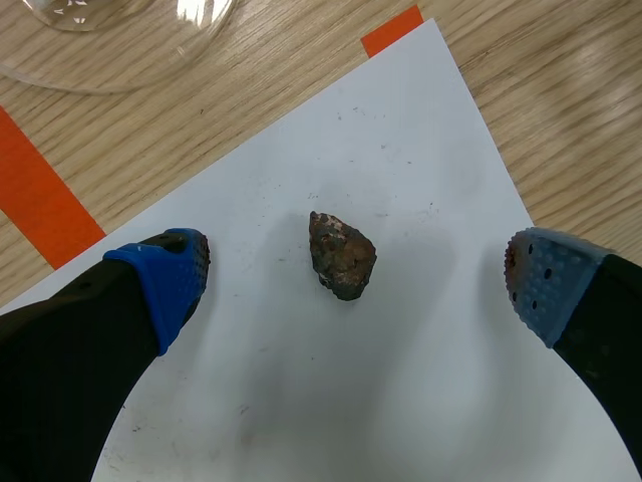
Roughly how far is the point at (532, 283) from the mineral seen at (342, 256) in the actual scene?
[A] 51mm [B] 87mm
A
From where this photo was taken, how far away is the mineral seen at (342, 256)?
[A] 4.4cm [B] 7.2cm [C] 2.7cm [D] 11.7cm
D
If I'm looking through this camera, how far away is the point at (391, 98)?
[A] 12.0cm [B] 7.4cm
A
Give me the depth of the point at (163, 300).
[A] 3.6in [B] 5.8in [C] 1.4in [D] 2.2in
A
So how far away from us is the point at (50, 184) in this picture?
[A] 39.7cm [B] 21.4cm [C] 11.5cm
C
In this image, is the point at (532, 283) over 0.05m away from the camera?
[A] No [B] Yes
B
